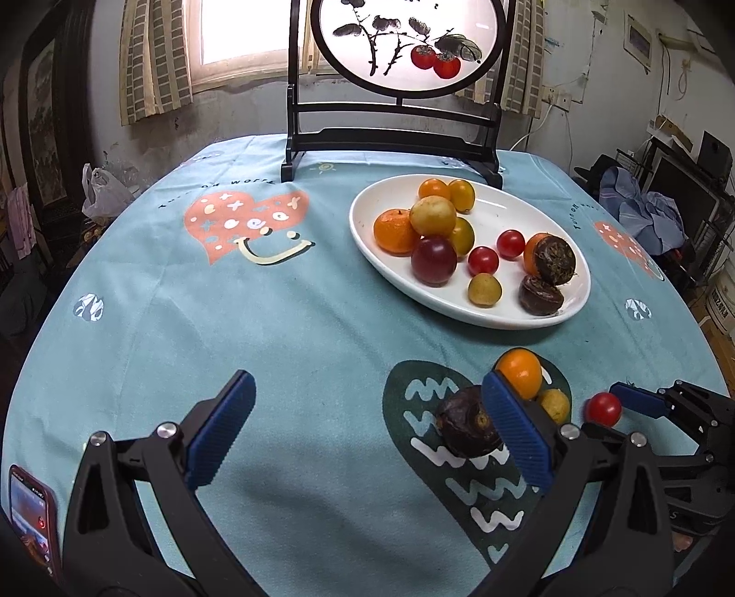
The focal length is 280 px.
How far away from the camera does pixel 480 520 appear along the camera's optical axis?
0.109 meters

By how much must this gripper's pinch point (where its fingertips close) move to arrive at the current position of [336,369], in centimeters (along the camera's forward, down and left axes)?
(4.6, 1.6, 2.0)

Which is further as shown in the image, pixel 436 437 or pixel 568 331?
pixel 568 331

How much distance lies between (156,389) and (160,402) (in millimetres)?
11

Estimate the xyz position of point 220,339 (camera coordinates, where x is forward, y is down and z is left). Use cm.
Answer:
(18.2, 3.4, 10.6)

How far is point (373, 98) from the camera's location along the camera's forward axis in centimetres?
85.7

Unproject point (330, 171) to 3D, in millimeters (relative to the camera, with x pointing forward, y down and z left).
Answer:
(398, -182, 57)

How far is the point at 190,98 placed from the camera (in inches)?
27.28

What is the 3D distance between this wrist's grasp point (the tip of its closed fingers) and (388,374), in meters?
0.051

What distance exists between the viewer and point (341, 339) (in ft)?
0.632

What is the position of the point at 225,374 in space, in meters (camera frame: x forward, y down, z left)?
(0.164, 0.055, 0.094)

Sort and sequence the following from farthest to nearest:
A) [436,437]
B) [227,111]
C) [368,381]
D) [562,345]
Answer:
[227,111] > [562,345] > [368,381] > [436,437]

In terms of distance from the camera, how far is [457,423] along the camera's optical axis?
5.37 inches

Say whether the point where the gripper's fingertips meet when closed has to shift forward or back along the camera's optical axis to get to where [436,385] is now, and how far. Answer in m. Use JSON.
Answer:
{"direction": "forward", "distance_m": 0.041}

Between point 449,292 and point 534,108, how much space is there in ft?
3.211

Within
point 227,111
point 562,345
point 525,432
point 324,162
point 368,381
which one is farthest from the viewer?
point 227,111

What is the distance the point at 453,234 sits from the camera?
0.768ft

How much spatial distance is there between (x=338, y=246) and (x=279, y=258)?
2.24 inches

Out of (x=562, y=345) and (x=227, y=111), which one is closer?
(x=562, y=345)

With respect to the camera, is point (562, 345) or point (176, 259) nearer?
point (562, 345)

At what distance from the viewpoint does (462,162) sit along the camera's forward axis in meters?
0.508

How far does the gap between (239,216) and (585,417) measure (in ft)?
1.256

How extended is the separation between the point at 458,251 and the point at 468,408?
0.142 metres

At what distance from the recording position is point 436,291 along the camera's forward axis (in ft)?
0.733

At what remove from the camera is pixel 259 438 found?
0.139 metres

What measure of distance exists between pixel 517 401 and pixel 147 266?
318mm

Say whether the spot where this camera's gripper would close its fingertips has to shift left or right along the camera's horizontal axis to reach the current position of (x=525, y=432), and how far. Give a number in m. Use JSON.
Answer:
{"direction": "right", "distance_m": 0.051}
